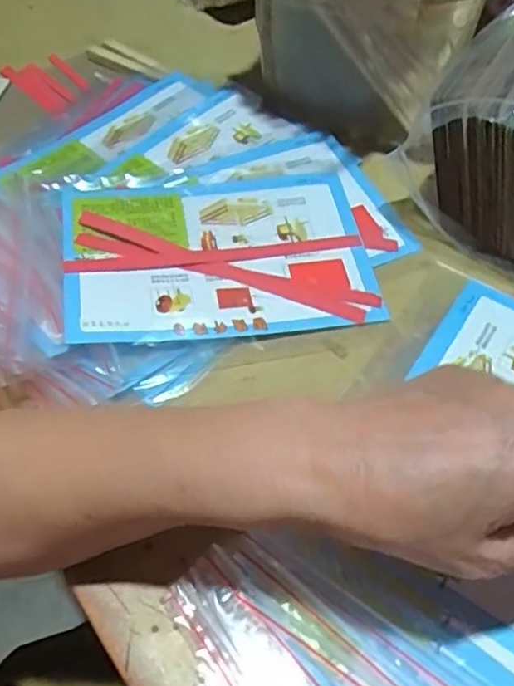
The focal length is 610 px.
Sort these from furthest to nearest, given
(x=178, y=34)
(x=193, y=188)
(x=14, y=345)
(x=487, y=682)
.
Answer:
(x=178, y=34) → (x=193, y=188) → (x=14, y=345) → (x=487, y=682)

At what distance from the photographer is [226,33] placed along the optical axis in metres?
0.68

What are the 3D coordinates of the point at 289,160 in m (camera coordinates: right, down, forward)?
(0.026, -0.149, 0.498)

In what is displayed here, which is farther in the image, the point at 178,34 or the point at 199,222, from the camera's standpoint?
the point at 178,34

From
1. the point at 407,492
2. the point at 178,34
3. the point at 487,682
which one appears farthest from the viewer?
the point at 178,34

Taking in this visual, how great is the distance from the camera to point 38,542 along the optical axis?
272 mm

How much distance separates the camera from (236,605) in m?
0.30

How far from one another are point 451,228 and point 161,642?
343mm

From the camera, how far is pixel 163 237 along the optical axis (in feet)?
1.47

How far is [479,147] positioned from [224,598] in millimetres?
305

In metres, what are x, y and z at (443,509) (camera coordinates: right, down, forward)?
(0.067, 0.060, 0.224)

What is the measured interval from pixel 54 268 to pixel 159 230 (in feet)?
0.27

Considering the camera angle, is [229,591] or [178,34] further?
[178,34]

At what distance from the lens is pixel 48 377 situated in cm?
37.2

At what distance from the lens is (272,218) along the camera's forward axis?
1.523 ft

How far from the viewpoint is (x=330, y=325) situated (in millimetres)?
418

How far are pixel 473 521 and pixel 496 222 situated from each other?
10.54 inches

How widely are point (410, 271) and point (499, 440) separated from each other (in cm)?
24.1

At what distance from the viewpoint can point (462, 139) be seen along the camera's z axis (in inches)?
15.34

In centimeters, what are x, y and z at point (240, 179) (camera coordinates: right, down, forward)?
(-1.4, -13.0, 48.4)

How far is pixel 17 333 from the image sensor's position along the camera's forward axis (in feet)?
1.28

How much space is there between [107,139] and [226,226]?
0.483 ft

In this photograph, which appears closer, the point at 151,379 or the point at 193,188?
the point at 151,379
